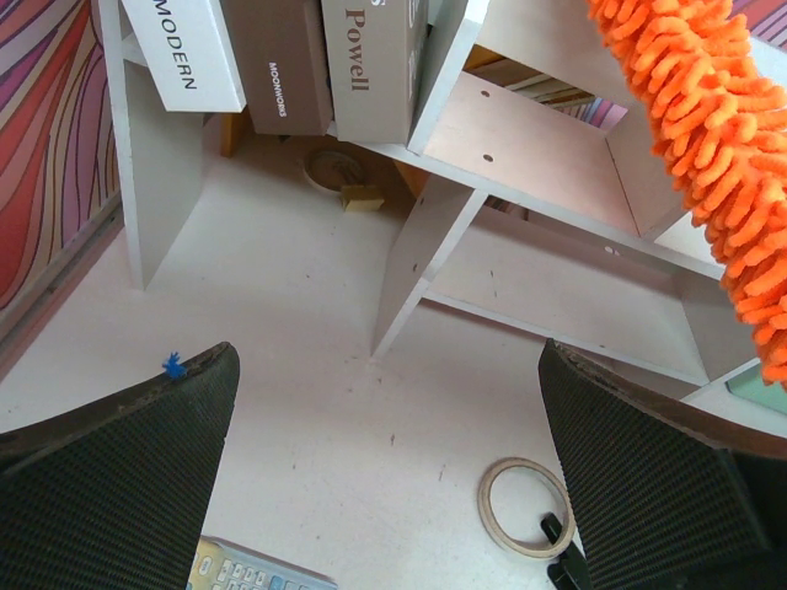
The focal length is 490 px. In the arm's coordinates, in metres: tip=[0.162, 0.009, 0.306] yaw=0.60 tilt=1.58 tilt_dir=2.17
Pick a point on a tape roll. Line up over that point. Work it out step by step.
Tape roll: at (547, 478)
Where the gripper would land: (262, 554)
Error right in the picture: about 0.270 m
Error up in the picture: about 0.089 m
Picture right, in the arm's axes = (cos(yaw), sin(yaw)) = (cos(0.60), sin(0.60)) = (0.825, 0.565)
Picture up, in the arm's axes = (-sin(yaw), cos(yaw)) = (-0.565, 0.825)
Move = error right * picture right + error up * picture up = 0.270 * (0.825, 0.565) + 0.089 * (-0.565, 0.825) = (0.172, 0.226) m
New position = tip + move = (0.162, 0.009) + (0.172, 0.226) = (0.334, 0.235) m
Distance to move = sqrt(0.172^2 + 0.226^2) = 0.284 m
Lined up to begin with (within 0.02 m)? 0.284 >= 0.02, so no
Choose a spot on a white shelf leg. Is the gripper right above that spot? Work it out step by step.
White shelf leg: at (446, 208)
Where the gripper would land: (262, 554)
Error right in the picture: about 0.085 m
Error up in the picture: about 0.225 m
Picture right, in the arm's axes = (cos(yaw), sin(yaw)) = (cos(0.60), sin(0.60)) = (0.825, 0.565)
Picture up, in the arm's axes = (-sin(yaw), cos(yaw)) = (-0.565, 0.825)
Move = error right * picture right + error up * picture up = 0.085 * (0.825, 0.565) + 0.225 * (-0.565, 0.825) = (-0.057, 0.234) m
New position = tip + move = (0.162, 0.009) + (-0.057, 0.234) = (0.105, 0.243) m
Distance to move = sqrt((-0.057)^2 + 0.234^2) = 0.241 m
Lined up (within 0.02 m)? 0.241 >= 0.02, so no
